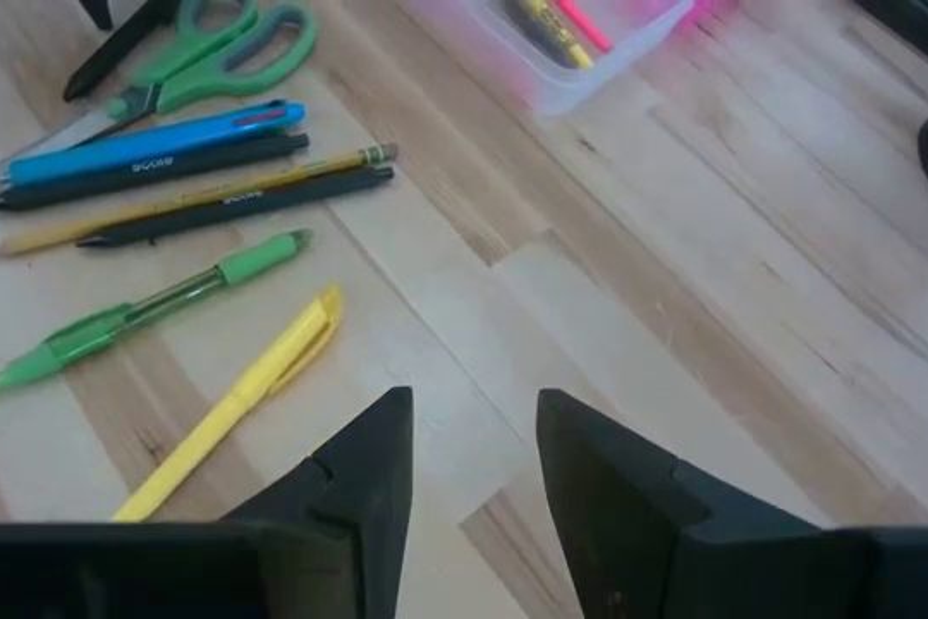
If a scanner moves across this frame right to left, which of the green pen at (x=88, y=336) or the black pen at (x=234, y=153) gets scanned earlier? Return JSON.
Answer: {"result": "the black pen"}
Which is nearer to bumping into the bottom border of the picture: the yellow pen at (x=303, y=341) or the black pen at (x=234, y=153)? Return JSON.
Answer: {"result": "the yellow pen"}
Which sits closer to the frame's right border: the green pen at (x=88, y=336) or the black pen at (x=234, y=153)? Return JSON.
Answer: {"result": "the black pen"}
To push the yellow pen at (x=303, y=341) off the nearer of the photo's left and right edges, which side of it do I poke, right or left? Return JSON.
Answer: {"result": "right"}
